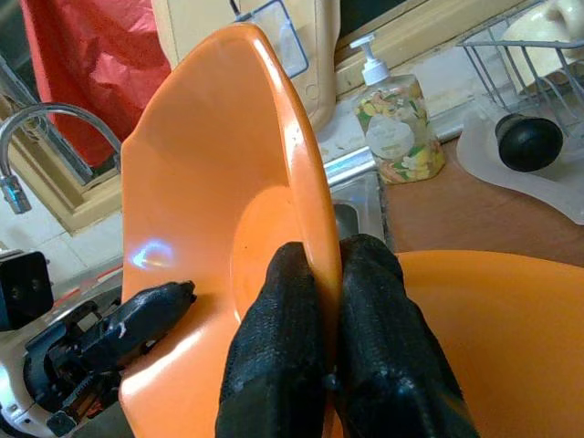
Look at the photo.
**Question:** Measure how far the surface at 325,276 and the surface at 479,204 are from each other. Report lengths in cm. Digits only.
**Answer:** 32.3

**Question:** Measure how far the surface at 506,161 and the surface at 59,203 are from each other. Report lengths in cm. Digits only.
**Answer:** 81.1

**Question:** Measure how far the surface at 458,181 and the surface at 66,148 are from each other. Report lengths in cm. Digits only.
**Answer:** 73.6

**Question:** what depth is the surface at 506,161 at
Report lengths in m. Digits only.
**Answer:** 0.321

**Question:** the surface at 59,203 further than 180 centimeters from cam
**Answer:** No.

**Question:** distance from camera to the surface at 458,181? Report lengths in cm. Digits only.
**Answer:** 40.4

